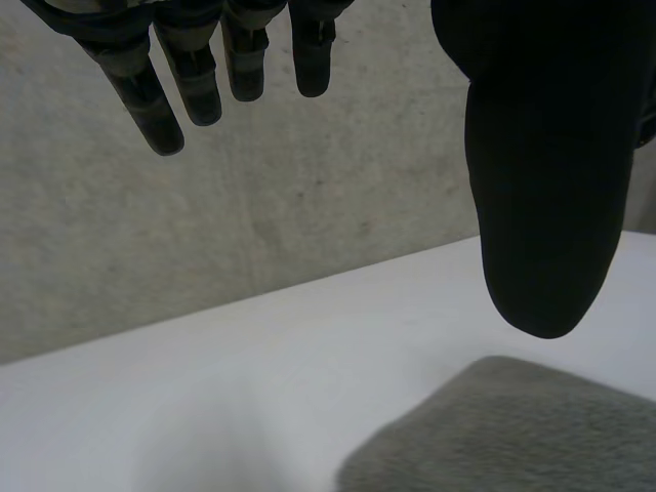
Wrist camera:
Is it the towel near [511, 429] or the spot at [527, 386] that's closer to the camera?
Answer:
towel near [511, 429]
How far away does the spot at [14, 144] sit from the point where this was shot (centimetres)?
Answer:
51.8
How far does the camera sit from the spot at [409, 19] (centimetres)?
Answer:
70.4
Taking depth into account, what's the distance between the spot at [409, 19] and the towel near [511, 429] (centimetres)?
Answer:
67.6
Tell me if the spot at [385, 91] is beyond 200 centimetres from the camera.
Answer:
nope
